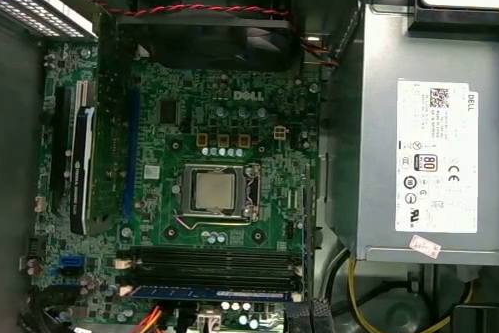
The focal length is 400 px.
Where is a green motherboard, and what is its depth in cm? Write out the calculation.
Location: (191, 144)
Endpoints: (39, 169), (315, 197)
Size in pixels = √((315 - 39)² + (197 - 169)²) = 277 px
Physical size ≈ 24.1 cm
Distance from the camera = focal length × physical size / size in pixels = 400 × 24.1 / 277 = 34.8 cm
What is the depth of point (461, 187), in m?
0.20
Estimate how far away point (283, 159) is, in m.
0.35
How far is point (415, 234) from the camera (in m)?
0.20
